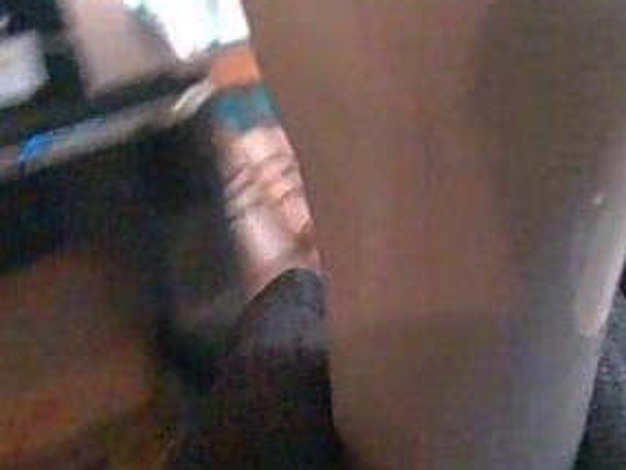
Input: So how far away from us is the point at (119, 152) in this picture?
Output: It's about 0.485 m away.
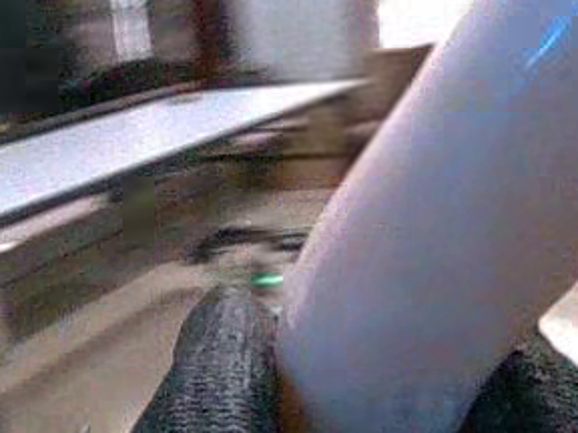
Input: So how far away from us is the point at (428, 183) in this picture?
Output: It's about 0.070 m away.
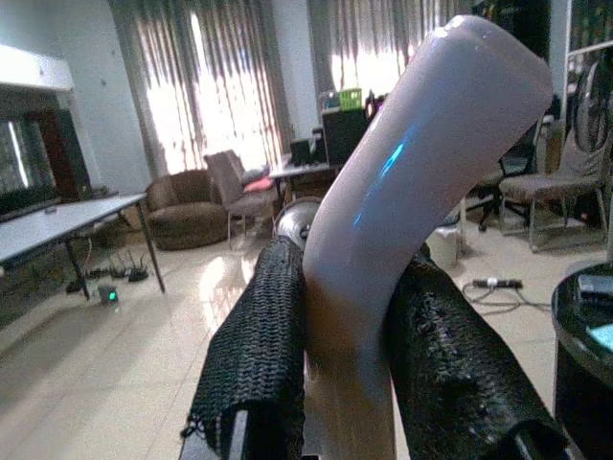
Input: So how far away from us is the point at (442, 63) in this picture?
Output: It's about 0.068 m away.
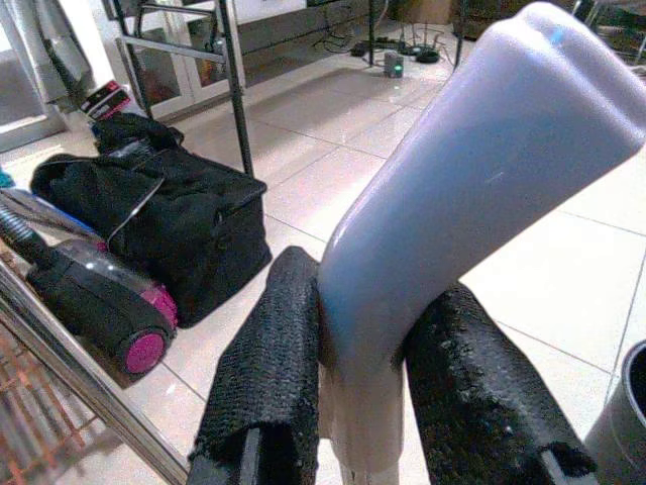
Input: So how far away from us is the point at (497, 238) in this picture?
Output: It's about 0.067 m away.
